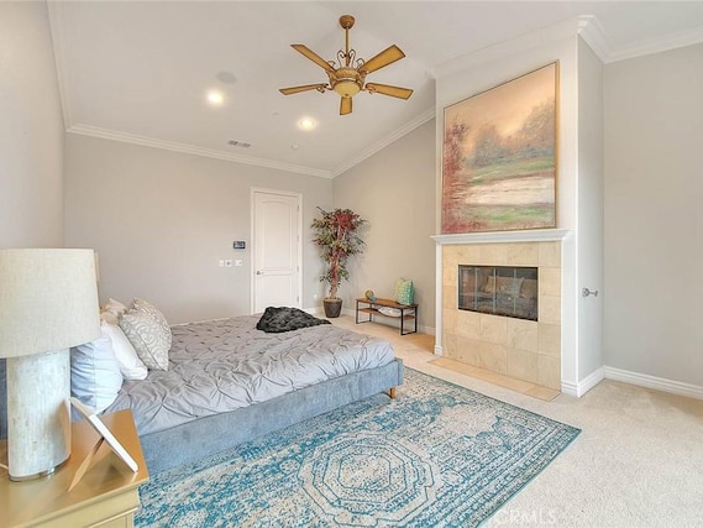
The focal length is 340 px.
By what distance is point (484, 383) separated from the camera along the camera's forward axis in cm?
319

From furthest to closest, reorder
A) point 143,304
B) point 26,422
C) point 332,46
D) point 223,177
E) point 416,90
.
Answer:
point 223,177, point 416,90, point 332,46, point 143,304, point 26,422

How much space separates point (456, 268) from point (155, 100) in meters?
4.19

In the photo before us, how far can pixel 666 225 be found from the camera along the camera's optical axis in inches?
116

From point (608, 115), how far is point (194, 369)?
428 centimetres

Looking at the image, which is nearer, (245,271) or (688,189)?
(688,189)

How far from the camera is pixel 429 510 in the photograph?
165 cm

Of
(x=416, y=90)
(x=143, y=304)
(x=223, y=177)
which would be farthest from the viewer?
(x=223, y=177)

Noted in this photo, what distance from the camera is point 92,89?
12.9ft

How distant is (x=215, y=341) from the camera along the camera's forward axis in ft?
9.58

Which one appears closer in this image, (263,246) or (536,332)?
(536,332)

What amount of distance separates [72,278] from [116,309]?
1.95 meters

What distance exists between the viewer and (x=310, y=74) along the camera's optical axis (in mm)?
4012

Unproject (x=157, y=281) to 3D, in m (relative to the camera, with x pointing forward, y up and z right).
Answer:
(5.11, -0.26, -2.89)

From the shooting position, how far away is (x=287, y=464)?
6.60 ft

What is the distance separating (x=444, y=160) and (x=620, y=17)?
1.84m

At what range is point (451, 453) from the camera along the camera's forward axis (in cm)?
210

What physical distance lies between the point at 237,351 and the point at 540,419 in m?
2.36

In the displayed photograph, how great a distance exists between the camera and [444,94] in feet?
12.8

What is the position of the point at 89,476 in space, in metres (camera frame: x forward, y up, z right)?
(1.11, -0.69, -0.84)

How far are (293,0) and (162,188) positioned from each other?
132 inches

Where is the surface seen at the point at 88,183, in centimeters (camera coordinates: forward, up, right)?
(464, 108, -354)

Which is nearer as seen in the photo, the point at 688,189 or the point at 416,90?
the point at 688,189
